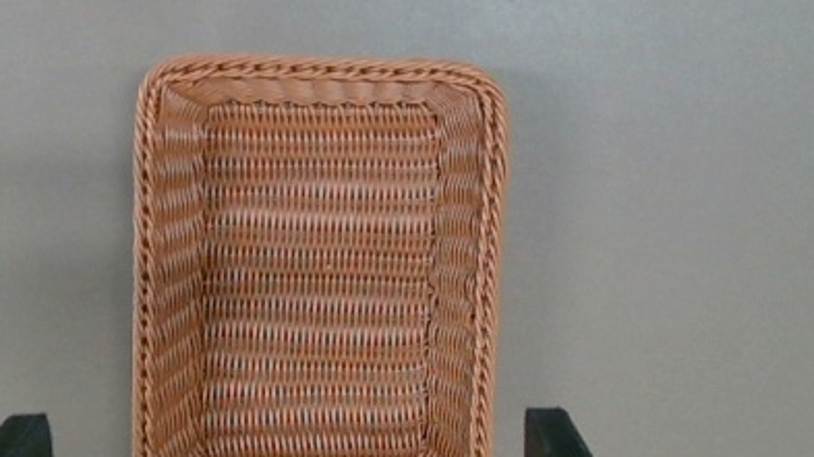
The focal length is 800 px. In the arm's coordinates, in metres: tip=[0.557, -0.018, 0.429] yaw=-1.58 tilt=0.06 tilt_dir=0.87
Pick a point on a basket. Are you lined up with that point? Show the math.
Basket: pixel (322, 193)
Spot straight below the gripper: (350, 171)
Gap right in the picture: about -0.022 m
Gap up in the picture: about -0.016 m
Picture right, in the arm's axes = (cos(yaw), sin(yaw)) = (cos(-1.58), sin(-1.58)) = (-0.009, -1.000)
Picture up, in the arm's axes = (-sin(yaw), cos(yaw)) = (1.000, -0.009)
Move = gap right * picture right + gap up * picture up = -0.022 * (-0.009, -1.000) + (-0.016) * (1.000, -0.009) = (-0.016, 0.022) m
New position = tip + move = (0.557, -0.018) + (-0.016, 0.022) = (0.541, 0.004) m
Distance to move = sqrt((-0.016)^2 + 0.022^2) = 0.027 m
Lined up (within 0.02 m)? 0.027 >= 0.02, so no
